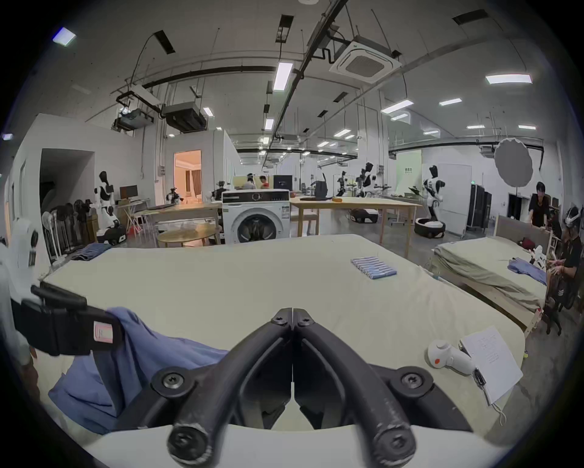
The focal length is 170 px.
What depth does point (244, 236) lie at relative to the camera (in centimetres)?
153.8

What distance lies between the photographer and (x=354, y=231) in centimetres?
365.4

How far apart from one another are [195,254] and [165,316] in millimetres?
478

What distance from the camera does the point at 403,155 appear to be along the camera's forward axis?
421.0cm

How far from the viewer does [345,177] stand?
264.18 inches

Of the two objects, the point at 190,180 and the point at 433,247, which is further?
the point at 190,180

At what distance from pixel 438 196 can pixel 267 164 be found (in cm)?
752.1

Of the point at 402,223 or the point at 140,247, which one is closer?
the point at 140,247

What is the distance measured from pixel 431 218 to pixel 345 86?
6.121 meters

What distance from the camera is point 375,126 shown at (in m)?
5.563

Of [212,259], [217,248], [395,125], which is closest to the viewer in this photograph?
[212,259]

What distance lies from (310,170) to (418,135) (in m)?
6.049

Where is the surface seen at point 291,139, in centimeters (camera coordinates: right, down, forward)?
(-3.2, -481.7, 802.9)

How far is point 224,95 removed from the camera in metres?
5.696

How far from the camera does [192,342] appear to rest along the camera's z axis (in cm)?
29.9

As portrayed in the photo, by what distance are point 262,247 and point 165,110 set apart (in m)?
5.814

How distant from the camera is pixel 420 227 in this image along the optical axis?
306.4cm

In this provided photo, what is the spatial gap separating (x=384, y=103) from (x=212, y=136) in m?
7.087

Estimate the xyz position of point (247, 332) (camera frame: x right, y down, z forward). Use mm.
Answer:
(-106, 234, 359)

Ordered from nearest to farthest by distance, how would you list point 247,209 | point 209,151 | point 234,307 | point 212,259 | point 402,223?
point 234,307 < point 212,259 < point 247,209 < point 402,223 < point 209,151

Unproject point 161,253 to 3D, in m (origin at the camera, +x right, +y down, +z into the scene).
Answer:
(-0.743, 0.108, 0.801)

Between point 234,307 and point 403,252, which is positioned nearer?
point 234,307

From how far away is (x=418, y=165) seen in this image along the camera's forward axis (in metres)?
3.629
